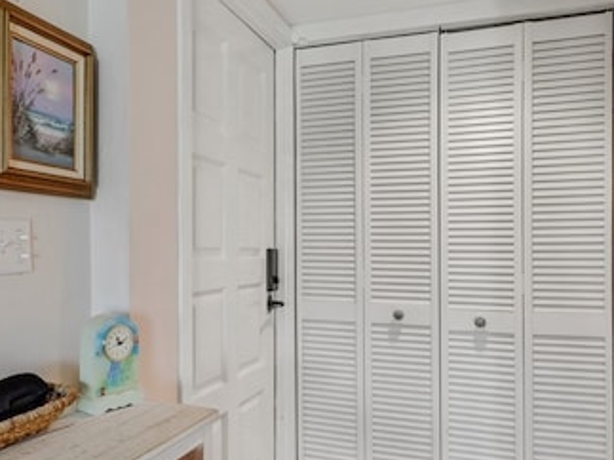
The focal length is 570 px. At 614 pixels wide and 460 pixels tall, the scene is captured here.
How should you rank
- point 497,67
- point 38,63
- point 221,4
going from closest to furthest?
point 38,63 → point 221,4 → point 497,67

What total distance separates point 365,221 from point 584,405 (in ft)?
3.76

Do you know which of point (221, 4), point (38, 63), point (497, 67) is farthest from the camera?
point (497, 67)

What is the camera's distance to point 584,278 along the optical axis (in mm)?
2373

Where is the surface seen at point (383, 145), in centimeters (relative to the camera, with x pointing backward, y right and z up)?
(-260, 33, 37)

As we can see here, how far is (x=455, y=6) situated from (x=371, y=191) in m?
0.84

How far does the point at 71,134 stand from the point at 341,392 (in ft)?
5.85

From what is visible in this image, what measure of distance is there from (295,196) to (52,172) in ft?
5.00

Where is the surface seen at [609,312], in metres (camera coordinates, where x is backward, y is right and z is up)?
(-2.34, 1.17, -0.33)

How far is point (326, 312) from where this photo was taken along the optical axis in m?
2.66

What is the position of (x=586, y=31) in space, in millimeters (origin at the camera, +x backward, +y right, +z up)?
(-2413, 1092, 783)

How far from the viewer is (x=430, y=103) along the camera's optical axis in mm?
2555

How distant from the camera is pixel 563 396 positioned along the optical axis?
238 cm

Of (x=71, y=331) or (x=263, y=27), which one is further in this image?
(x=263, y=27)

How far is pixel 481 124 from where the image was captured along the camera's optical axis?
2.50 metres

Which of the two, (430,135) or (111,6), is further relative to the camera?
(430,135)

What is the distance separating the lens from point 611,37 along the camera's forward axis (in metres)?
2.39

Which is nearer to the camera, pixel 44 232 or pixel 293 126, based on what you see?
pixel 44 232

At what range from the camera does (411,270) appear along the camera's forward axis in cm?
255

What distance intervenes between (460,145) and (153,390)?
1665 mm

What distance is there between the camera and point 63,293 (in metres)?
1.35

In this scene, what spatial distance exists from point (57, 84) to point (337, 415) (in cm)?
194

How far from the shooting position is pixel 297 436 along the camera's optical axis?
2.69 m
